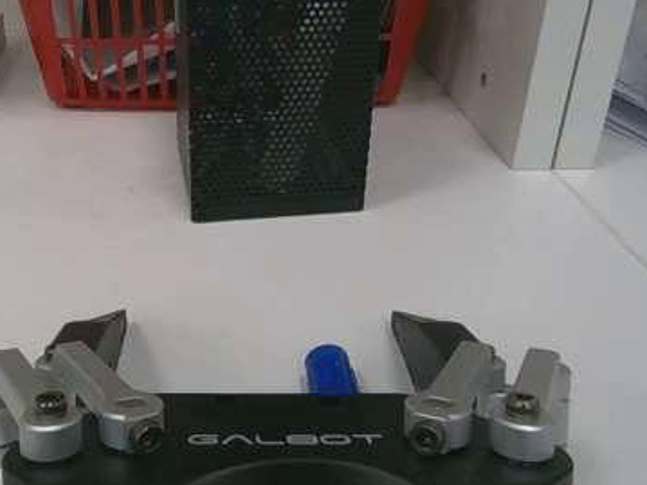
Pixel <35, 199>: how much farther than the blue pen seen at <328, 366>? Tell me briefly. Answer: by 8.9 centimeters
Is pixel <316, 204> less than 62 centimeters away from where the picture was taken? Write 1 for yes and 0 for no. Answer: 1
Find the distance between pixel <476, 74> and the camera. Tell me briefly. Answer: 37.0 centimeters.
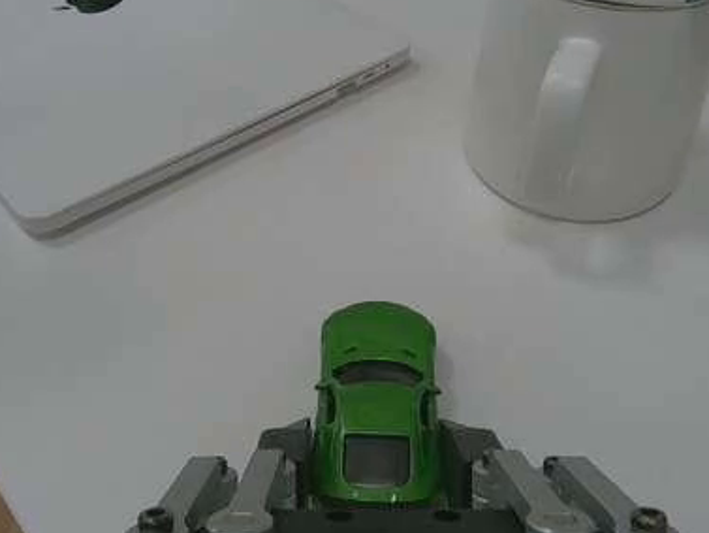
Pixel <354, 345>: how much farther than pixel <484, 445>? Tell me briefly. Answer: by 3.8 centimeters
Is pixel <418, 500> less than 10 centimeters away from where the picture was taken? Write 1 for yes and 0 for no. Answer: 0
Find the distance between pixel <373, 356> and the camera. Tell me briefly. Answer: 21.9 centimeters.
